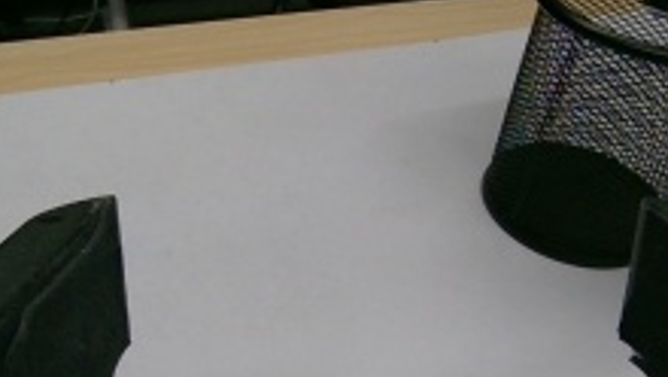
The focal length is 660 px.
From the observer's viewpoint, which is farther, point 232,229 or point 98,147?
point 98,147

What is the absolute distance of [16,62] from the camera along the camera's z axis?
39.3cm

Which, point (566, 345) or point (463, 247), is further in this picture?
point (463, 247)

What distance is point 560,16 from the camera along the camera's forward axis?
0.231 m

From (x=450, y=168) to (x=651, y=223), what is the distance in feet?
0.732

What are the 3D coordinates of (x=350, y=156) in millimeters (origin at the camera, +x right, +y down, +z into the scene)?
(8, -15, 321)

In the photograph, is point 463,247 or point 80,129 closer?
point 463,247

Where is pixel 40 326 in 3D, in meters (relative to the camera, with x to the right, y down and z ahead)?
(-0.034, 0.016, 0.075)

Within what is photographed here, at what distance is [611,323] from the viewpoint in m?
0.251

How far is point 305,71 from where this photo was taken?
0.381m

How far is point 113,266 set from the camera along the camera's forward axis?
0.322ft

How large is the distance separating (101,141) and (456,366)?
194 millimetres

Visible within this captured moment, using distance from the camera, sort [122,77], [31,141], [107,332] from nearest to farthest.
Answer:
1. [107,332]
2. [31,141]
3. [122,77]

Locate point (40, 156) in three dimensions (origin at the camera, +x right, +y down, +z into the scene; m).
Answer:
(-0.132, -0.014, 0.299)

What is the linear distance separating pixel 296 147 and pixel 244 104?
1.80 inches

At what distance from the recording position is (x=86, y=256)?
0.088m

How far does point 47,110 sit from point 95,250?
265 millimetres

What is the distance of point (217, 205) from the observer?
28.4 cm

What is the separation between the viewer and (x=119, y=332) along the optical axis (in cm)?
10.1

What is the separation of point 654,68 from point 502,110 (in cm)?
14.8

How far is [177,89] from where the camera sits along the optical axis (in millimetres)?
354

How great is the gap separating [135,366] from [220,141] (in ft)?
0.438

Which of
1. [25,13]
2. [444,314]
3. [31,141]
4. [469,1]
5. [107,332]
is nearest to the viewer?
[107,332]
